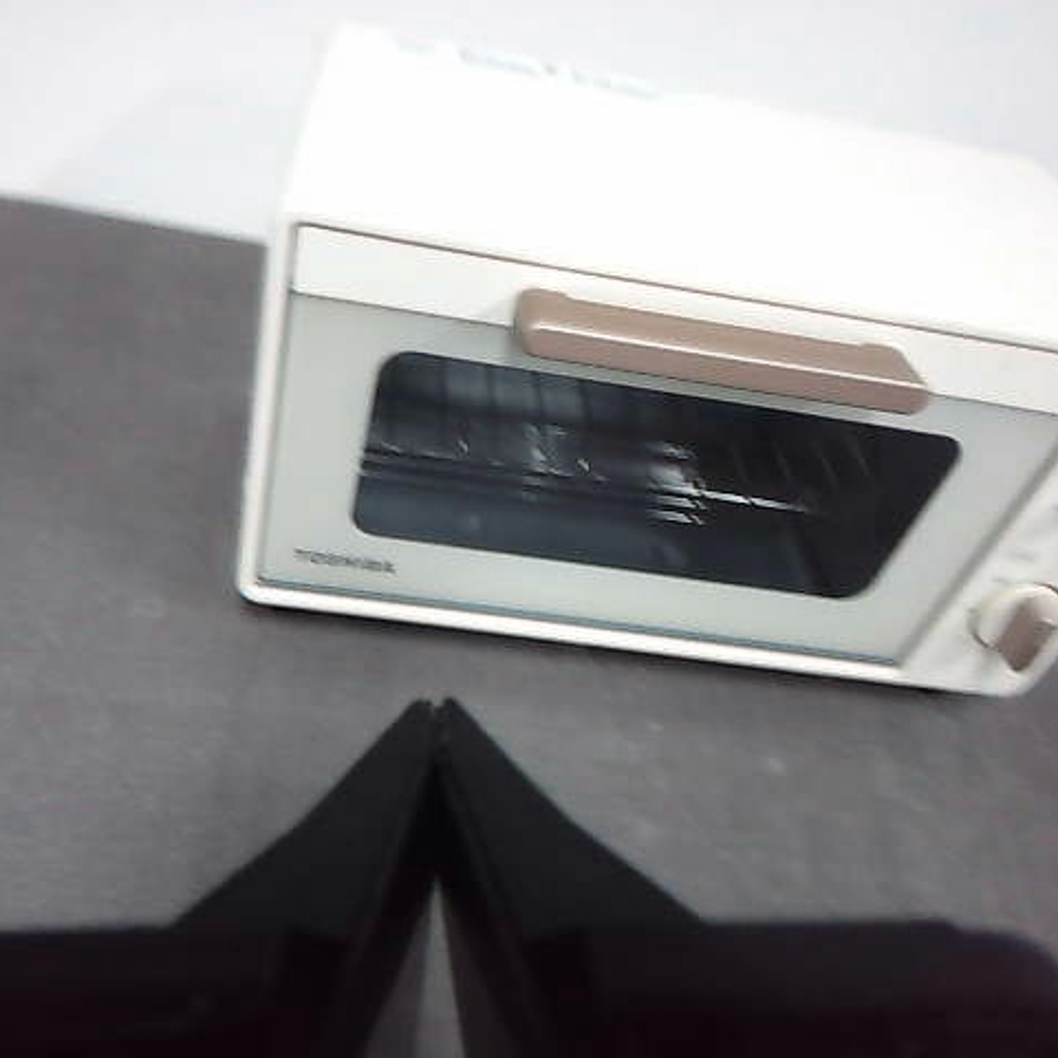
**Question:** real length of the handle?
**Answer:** 0.133m.

